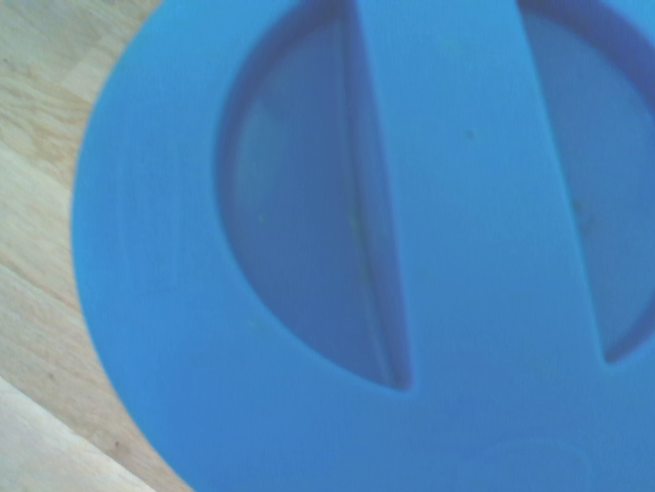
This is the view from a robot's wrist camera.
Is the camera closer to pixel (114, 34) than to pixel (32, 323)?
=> No
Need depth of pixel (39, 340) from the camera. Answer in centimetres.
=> I'd say 33.7 cm.
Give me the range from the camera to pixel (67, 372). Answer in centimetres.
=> Estimated at 33.2 cm.
